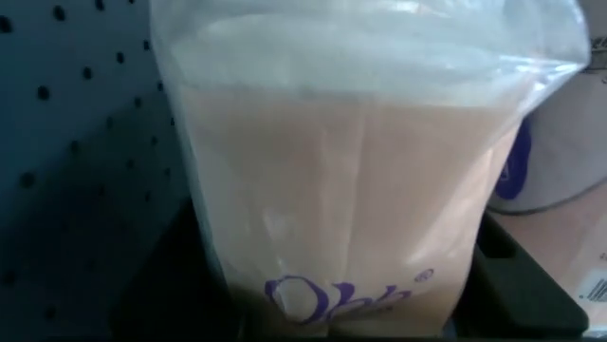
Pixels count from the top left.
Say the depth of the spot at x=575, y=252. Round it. Around 0.16 metres.
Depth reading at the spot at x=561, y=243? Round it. Around 0.16 metres.
